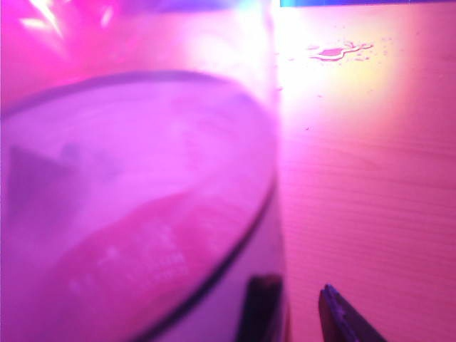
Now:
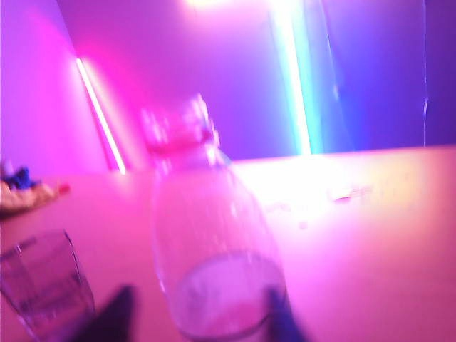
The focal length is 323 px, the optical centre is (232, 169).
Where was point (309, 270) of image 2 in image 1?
[283, 151]
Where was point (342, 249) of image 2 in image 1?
[331, 123]
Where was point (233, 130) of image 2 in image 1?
out of view
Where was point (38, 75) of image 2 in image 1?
out of view
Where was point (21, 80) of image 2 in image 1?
out of view
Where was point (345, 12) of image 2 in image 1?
out of view
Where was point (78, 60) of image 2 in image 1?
out of view
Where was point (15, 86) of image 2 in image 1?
out of view
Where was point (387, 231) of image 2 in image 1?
[393, 102]
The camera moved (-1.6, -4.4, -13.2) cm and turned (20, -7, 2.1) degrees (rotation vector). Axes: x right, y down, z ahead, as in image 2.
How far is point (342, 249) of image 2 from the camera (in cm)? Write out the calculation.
Same point in image 1: (331, 123)
Lens distortion: small
Corrected for the turn = (331, 123) rotated by (-20, 7, -2.1) degrees = (378, 233)
Shift in x = 378 - 342 = 36 px
Pixels from centre = 378 - 232 = 146 px
Depth = (focal length * move right - pixels from centre * move ahead) / shift = (323 * (-1.6) - 146 * (-13.2)) / 36 = (-516.8 - (-1927.2)) / 36 = 1410.4 / 36 = 39.2 cm
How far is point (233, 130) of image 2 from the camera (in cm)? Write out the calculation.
Same point in image 1: out of view, so can't triangulate
Depth by eye: about 205.2 cm
